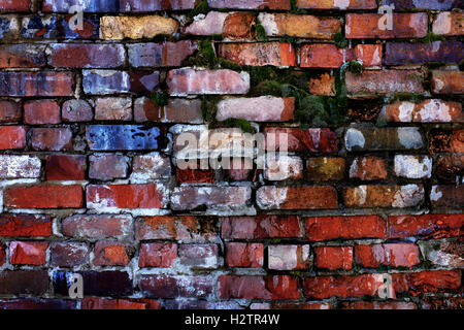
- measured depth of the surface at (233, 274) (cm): 91.7
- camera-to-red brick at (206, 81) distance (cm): 90.1
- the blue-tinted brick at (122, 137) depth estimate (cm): 90.3
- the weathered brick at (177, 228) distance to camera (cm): 91.5
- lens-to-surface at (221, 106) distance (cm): 90.5
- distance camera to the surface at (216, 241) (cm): 91.8
